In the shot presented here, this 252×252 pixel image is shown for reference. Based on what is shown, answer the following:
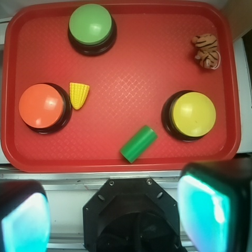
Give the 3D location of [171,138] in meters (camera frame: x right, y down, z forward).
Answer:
(0.078, 0.022, 0.302)

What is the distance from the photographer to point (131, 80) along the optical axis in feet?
1.002

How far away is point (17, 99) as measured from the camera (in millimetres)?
287

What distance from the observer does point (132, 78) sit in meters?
0.306

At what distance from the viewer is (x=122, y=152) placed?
278 mm

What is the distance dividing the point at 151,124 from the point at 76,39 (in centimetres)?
18.8

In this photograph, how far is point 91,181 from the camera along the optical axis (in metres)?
0.285

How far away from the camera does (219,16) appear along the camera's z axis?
30.8 cm

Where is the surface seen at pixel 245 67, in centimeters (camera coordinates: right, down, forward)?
(22.8, -11.2, 32.7)

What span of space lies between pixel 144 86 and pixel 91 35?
0.399 ft

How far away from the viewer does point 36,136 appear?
0.934ft

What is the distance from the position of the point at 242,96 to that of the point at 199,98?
0.114 metres

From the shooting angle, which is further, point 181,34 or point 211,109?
point 181,34

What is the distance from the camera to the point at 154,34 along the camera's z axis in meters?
0.316

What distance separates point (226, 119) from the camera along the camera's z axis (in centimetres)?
31.3

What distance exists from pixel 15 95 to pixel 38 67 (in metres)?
0.064

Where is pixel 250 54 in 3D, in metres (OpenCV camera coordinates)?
(0.240, -0.138, 0.327)

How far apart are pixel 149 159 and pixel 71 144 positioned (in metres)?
0.134

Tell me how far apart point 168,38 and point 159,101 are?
0.392 feet
